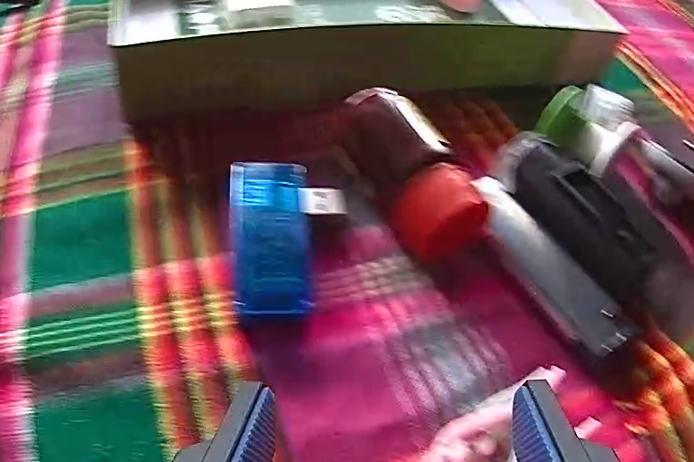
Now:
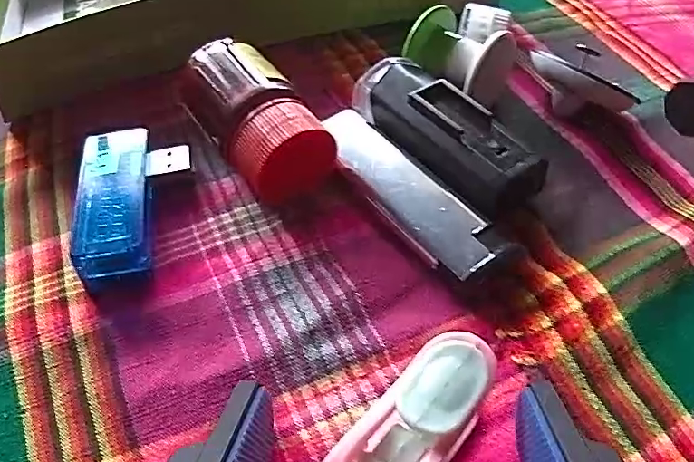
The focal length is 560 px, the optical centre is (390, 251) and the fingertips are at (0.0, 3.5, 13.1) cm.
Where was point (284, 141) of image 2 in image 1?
[455, 207]
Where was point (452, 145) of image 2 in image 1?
[590, 229]
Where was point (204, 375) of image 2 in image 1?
[365, 424]
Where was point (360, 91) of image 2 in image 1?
[500, 161]
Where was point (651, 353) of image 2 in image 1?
out of view
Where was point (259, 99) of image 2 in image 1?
[429, 160]
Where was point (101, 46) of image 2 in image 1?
[245, 67]
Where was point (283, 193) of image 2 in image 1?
[442, 254]
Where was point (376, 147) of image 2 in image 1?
[520, 220]
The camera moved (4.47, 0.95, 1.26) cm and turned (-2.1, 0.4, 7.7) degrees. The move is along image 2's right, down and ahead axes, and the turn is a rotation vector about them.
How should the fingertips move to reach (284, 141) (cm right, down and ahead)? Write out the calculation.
In image 1: (455, 207)
Lens distortion: small
With the camera's turn undone = (455, 207) rotated by (2.1, -0.4, -7.7) degrees = (443, 178)
Disparity in x = 443 − 284 = 159 px
Pixels from centre = 443 − 390 = 53 px
Depth = (focal length × move right − pixels from centre × move ahead) / disparity = (560 × 4.47 − 53 × 1.26) / 159 = (2503.2 − 66.78) / 159 = 2436.42 / 159 = 15.3 cm
Right of the camera = (x − centre x) × depth / focal length = (284 − 390) × 15.3 / 560 = -2.9 cm
Down from the camera = (y − centre y) × depth / focal length = (141 − 251) × 15.3 / 560 = -3.0 cm
From the fingertips = (right, down, depth) − fingertips = (-2.9, -3.0, 15.3) − (0.0, 3.5, 13.1) = (-2.9, -6.5, 2.2) cm
Is that point where the fingertips would close? no
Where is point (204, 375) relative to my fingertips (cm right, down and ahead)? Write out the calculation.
In image 1: (365, 424)
Lens distortion: small
With the camera's turn undone = (365, 424) rotated by (2.1, -0.4, -7.7) degrees = (383, 404)
Disparity in x = 383 − 204 = 179 px
Pixels from centre = 383 − 390 = -7 px
Depth = (focal length × move right − pixels from centre × move ahead) / disparity = (560 × 4.47 − (-7) × 1.26) / 179 = (2503.2 − (-8.82)) / 179 = 2512.02 / 179 = 14.0 cm
Right of the camera ≈ -4.9 cm
Down from the camera ≈ 3.3 cm
From the fingertips = (right, down, depth) − fingertips = (-4.9, 3.3, 14.0) − (0.0, 3.5, 13.1) = (-4.9, -0.2, 0.9) cm
Is that point where the fingertips would close? maybe
